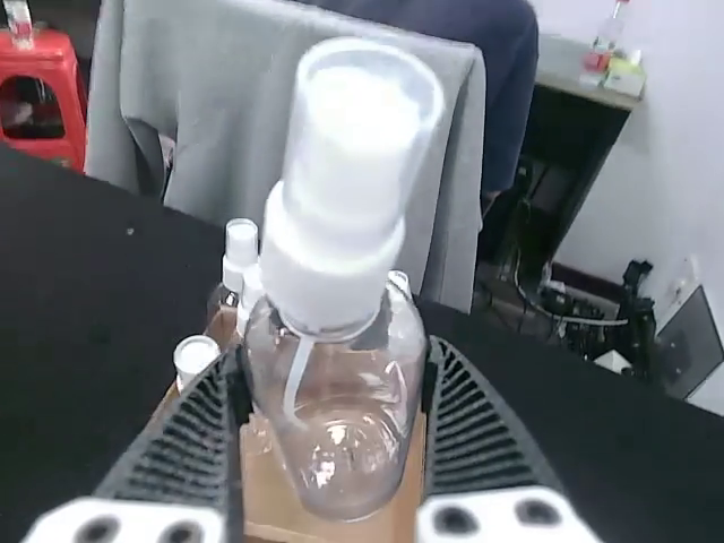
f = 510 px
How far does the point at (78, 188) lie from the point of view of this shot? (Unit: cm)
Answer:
53.4 cm, roughly.
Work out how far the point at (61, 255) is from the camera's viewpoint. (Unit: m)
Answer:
About 0.458 m.
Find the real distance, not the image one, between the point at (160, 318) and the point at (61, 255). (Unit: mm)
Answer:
Approximately 123 mm.
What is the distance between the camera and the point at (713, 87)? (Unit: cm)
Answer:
The depth is 118.1 cm.
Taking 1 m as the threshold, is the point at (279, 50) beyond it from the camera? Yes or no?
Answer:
No
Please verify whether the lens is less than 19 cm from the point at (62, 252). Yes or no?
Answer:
No
